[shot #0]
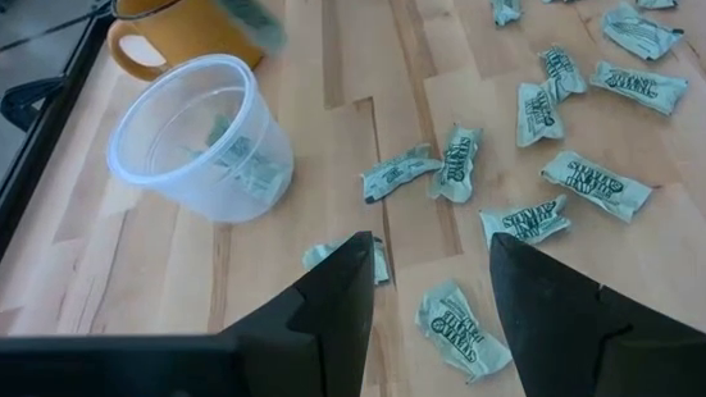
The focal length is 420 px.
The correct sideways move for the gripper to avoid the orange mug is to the right.
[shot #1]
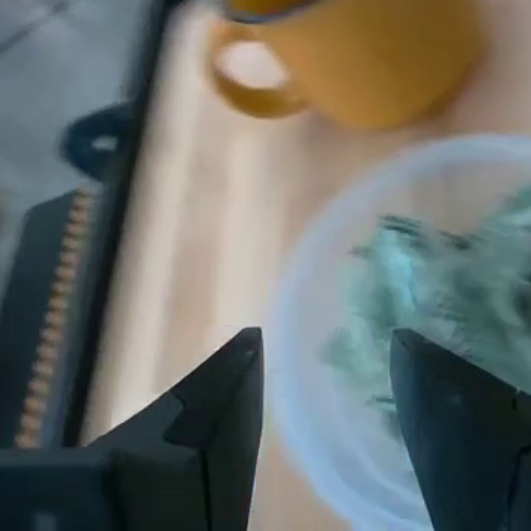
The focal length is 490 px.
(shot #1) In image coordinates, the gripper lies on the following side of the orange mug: left.
